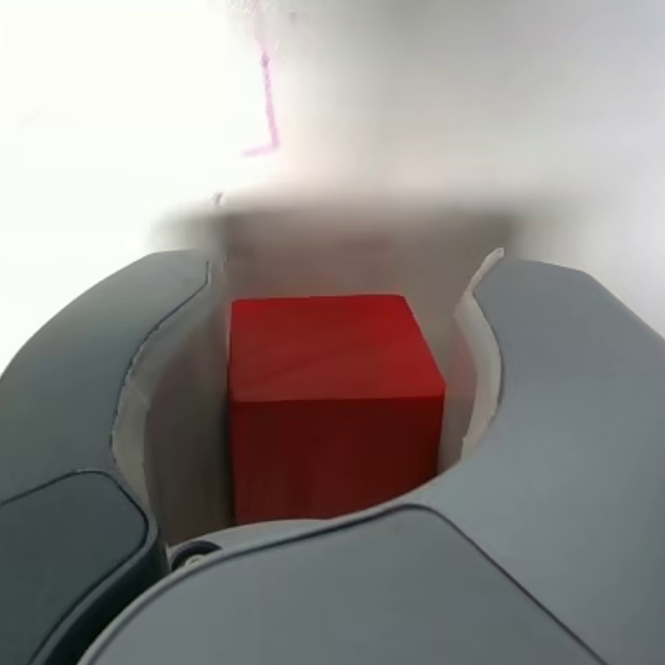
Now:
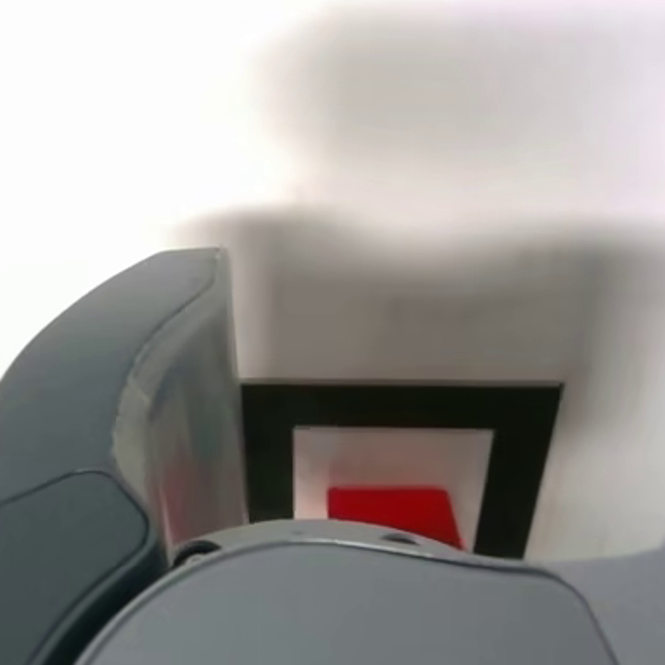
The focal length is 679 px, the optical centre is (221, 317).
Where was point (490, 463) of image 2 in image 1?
out of view
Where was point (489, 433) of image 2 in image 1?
out of view
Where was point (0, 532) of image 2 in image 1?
on the gripper
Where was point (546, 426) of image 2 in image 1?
out of view
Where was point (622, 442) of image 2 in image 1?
out of view
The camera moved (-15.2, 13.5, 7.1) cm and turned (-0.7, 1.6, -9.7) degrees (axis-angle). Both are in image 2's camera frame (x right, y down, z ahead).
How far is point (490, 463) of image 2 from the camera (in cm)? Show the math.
Same point in image 1: out of view, so can't triangulate
Depth ≈ 21.4 cm
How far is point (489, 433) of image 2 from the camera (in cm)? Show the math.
Same point in image 1: out of view, so can't triangulate
Depth ≈ 20.9 cm
